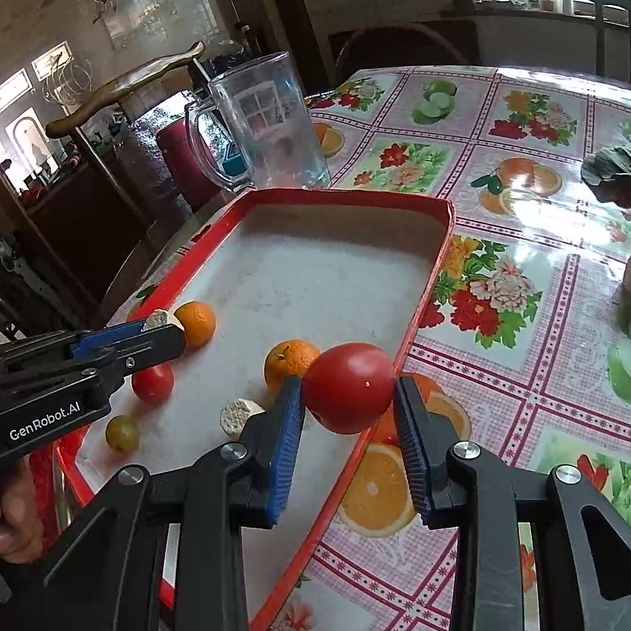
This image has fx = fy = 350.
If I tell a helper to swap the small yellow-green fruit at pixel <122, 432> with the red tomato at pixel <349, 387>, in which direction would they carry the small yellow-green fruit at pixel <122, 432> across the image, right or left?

right

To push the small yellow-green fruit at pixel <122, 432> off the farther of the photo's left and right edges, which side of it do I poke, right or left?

left

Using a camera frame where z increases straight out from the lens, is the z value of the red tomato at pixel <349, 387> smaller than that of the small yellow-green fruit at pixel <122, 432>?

yes

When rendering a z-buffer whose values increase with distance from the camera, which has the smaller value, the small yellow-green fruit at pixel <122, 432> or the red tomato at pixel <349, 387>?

the red tomato

